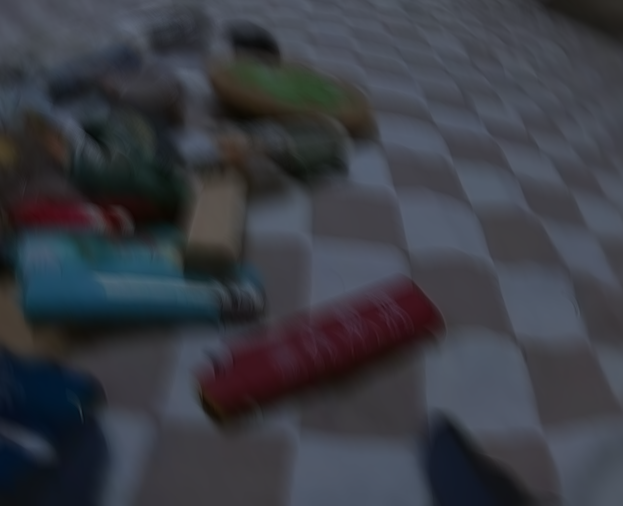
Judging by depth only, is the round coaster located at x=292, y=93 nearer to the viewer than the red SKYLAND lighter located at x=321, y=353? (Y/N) N
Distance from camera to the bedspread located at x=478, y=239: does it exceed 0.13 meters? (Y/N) Y
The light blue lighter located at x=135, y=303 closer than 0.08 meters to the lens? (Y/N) N
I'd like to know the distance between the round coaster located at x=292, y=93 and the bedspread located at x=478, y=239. around 0.121 meters
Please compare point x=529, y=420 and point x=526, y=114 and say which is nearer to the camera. point x=529, y=420
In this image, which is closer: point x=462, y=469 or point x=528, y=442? point x=462, y=469
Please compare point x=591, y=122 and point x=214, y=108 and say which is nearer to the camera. point x=214, y=108
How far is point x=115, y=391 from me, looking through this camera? around 0.114 meters
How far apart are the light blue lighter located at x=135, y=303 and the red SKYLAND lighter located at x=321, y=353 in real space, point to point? around 0.059 meters
